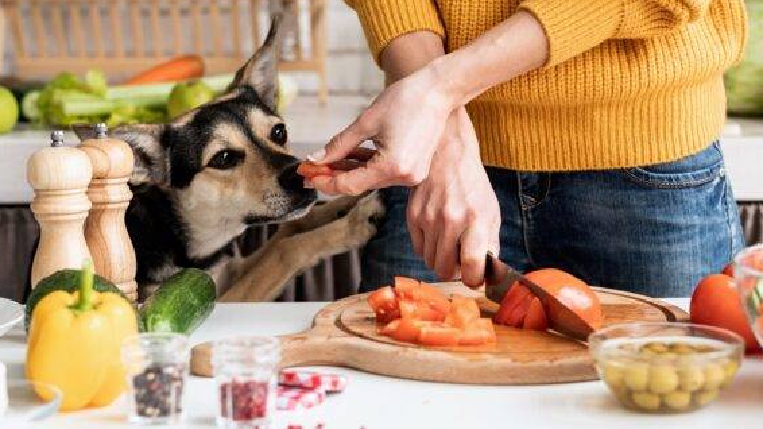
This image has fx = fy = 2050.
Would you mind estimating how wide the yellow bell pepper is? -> approx. 7 centimetres
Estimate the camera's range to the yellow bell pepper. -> approx. 162 centimetres
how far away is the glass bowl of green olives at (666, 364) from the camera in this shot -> approx. 157 centimetres
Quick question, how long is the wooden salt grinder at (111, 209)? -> approx. 16 centimetres
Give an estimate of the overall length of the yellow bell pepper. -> approx. 12 centimetres
